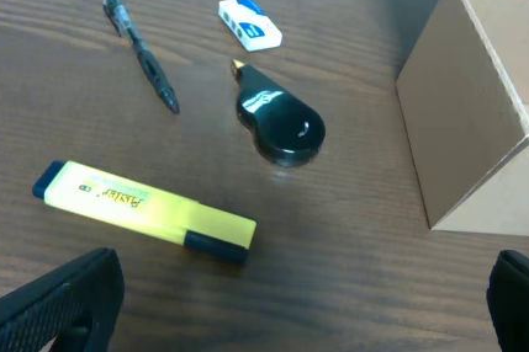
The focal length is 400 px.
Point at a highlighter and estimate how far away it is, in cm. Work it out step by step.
Location: (90, 192)
Edges: (40, 177), (251, 241)
Span in pixels = √((251 − 40)² + (241 − 177)²) = 220 px
Real span ≈ 11.5 cm
Distance = focal length × real span / span in pixels = 400 × 11.5 / 220 = 20.9 cm
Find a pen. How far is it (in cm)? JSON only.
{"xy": [115, 9], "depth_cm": 30.7}
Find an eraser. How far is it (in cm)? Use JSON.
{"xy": [254, 30], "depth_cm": 31.5}
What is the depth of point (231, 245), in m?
0.20
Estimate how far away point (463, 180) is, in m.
0.23
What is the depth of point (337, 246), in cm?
23.4
